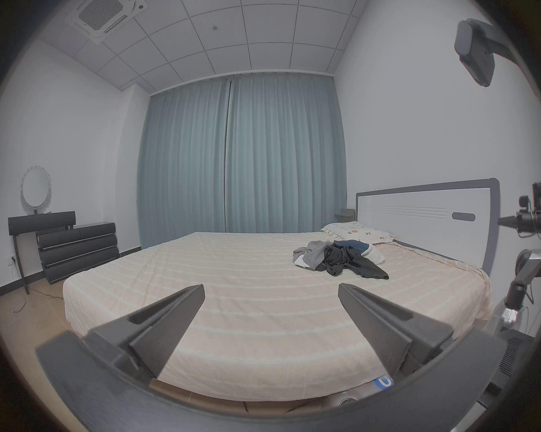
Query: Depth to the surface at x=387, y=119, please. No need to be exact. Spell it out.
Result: Three feet
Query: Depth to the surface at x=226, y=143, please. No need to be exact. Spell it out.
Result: Six feet
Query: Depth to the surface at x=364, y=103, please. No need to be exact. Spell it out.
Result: Four feet
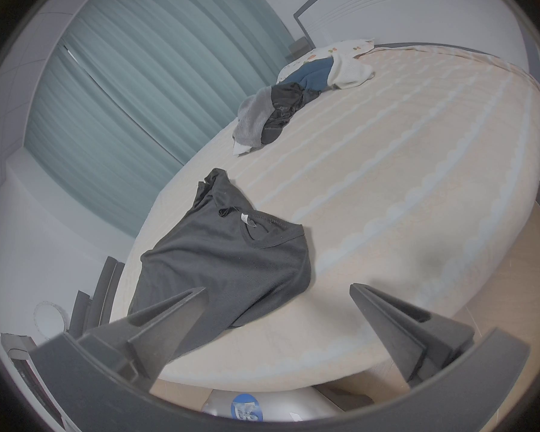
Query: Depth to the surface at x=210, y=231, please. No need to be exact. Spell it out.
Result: One foot
